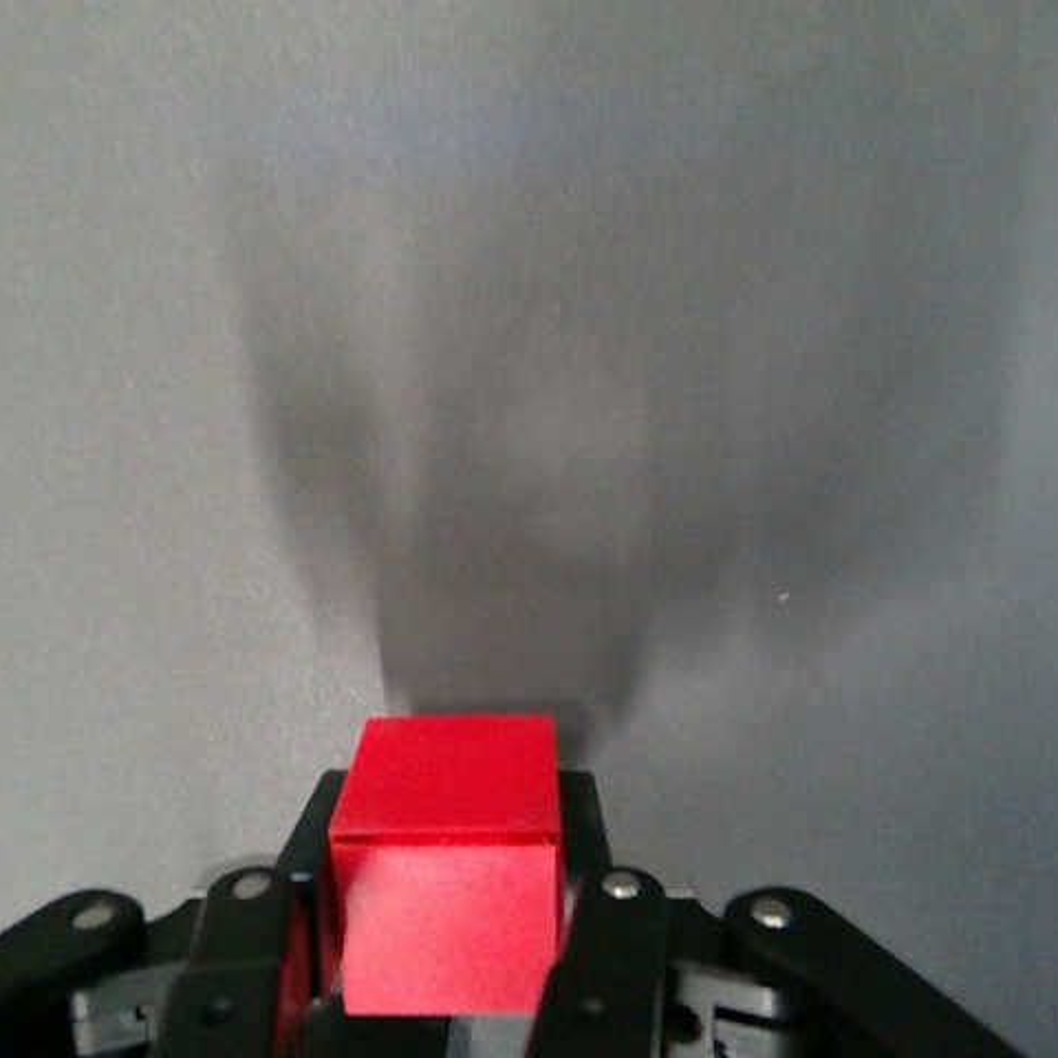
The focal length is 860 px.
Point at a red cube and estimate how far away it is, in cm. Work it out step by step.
Pixel: (448, 821)
Opposite edges: (441, 716), (452, 1016)
Span in pixels = √((452 - 441)² + (1016 - 716)²) = 300 px
Physical span ≈ 4.9 cm
Distance from the camera = focal length · physical span / span in pixels = 860 · 4.9 / 300 = 14.0 cm
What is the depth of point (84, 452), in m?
0.170
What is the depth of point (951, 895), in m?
0.190
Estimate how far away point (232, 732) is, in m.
0.185
